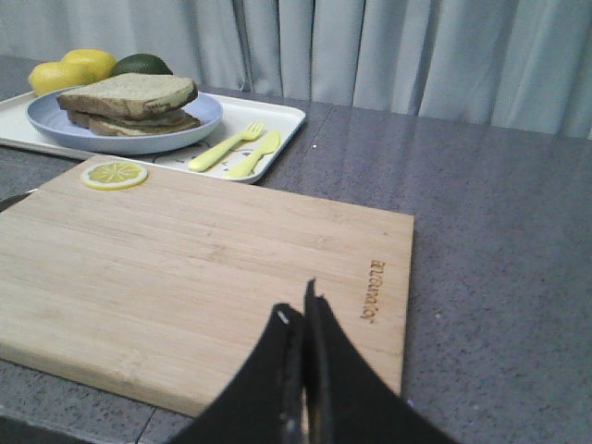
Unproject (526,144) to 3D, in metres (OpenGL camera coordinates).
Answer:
(0.339, 0.097, -0.666)

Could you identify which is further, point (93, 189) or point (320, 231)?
point (93, 189)

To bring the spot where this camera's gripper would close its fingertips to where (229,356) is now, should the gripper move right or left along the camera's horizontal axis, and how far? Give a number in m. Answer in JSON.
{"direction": "left", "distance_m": 0.039}

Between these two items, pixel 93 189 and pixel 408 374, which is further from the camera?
pixel 93 189

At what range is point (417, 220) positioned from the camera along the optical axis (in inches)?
17.55

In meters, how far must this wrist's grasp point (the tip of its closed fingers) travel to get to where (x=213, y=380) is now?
0.152

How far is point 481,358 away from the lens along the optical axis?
29.5 centimetres

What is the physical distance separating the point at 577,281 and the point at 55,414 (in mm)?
387

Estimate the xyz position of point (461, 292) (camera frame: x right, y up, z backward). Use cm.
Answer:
(12.9, -6.3, -35.2)

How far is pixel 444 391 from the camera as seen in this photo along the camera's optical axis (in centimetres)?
27.0

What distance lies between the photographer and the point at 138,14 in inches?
30.66

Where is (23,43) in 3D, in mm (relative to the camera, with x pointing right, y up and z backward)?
(-503, 312, -857)

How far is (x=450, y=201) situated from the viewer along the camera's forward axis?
0.488 m

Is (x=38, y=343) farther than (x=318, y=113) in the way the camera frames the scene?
No

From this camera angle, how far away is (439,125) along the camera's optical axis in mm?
717

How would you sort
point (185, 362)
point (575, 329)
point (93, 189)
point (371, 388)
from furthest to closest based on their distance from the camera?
point (93, 189)
point (575, 329)
point (185, 362)
point (371, 388)

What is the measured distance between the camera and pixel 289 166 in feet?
1.747

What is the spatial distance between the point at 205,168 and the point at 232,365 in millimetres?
281

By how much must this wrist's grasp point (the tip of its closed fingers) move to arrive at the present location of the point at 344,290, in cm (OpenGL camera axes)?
(3.3, -2.4, -20.2)

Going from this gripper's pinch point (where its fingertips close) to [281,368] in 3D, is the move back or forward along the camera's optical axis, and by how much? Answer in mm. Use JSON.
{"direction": "back", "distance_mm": 35}

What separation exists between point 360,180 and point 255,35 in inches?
14.18

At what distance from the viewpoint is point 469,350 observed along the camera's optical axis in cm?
30.1

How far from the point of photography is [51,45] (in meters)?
0.846

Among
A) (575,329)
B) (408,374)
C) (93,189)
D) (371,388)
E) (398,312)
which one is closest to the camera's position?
(371,388)

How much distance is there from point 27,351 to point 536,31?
27.33 inches

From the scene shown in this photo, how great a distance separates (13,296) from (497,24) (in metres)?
0.671

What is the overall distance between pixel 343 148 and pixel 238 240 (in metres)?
0.279
